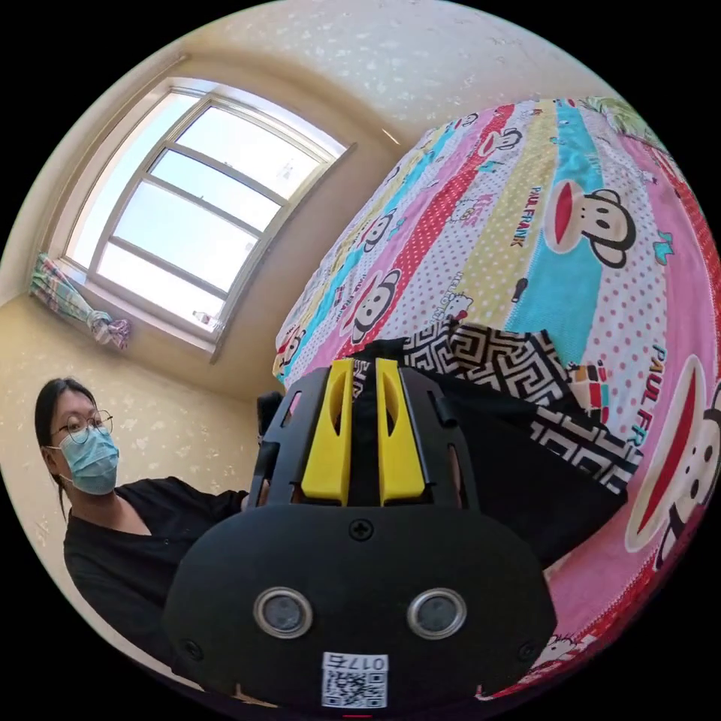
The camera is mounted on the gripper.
**Which has more distance from the camera: pixel (x=303, y=470) or pixel (x=485, y=218)?**
pixel (x=485, y=218)

**Which has more distance from the camera: pixel (x=515, y=392) or pixel (x=266, y=251)?**
pixel (x=266, y=251)

**Which has more distance from the camera: pixel (x=336, y=263) or pixel (x=452, y=371)?**
pixel (x=336, y=263)

